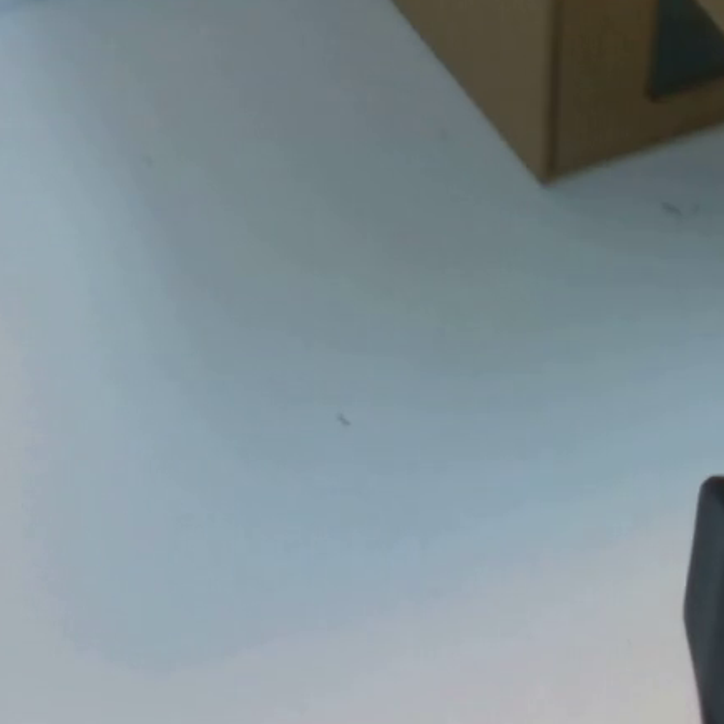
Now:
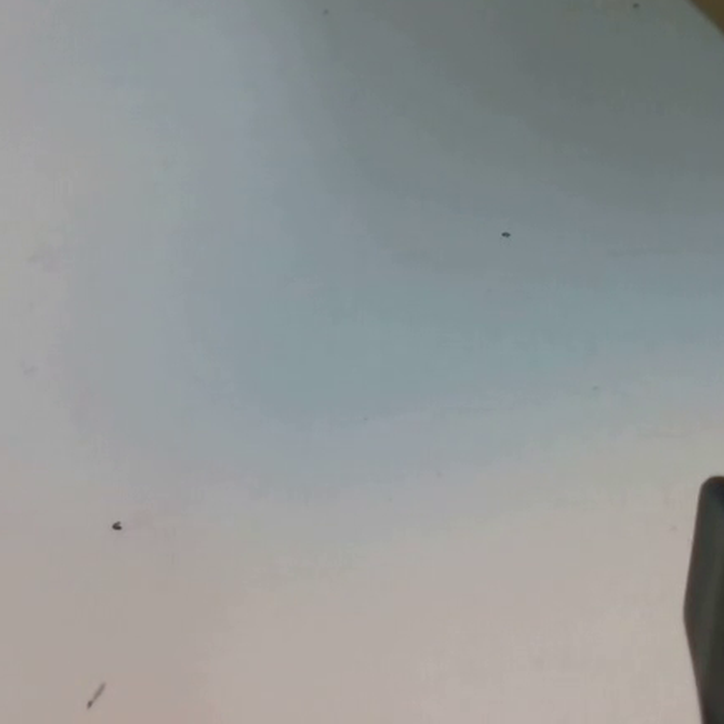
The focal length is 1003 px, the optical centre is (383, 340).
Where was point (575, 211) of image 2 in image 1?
[406, 389]
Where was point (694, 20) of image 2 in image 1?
[499, 142]
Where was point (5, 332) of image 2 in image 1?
out of view
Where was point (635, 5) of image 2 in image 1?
[443, 126]
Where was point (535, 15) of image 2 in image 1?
[350, 143]
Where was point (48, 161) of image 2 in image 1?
out of view
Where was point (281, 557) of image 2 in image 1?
out of view
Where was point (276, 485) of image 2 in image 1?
out of view
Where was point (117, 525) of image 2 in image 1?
out of view
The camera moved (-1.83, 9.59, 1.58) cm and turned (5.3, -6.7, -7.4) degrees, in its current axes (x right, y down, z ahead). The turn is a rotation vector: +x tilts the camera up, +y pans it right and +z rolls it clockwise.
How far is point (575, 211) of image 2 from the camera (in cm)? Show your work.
Same point in image 1: (406, 389)
Lens distortion: small
With the camera's turn undone = (406, 389) rotated by (-5.3, 6.7, 7.4) degrees = (512, 494)
Parallax in y = 494 - 211 = 283 px
Pixels from centre = 494 - 340 = 154 px
Depth = (focal length × move down - pixels from centre × move ahead) / parallax = (1003 × 9.59 - 154 × 1.58) / 283 = (9618.77 - 243.32) / 283 = 9375.45 / 283 = 33.1 cm
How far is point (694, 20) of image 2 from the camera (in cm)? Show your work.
Same point in image 1: (499, 142)
Lens distortion: small
With the camera's turn undone = (499, 142) rotated by (-5.3, 6.7, 7.4) degrees = (636, 258)
Parallax in y = 258 - 20 = 238 px
Pixels from centre = 258 - 340 = -82 px
Depth = (focal length × move down - pixels from centre × move ahead) / parallax = (1003 × 9.59 - (-82) × 1.58) / 238 = (9618.77 - (-129.56)) / 238 = 9748.33 / 238 = 41.0 cm
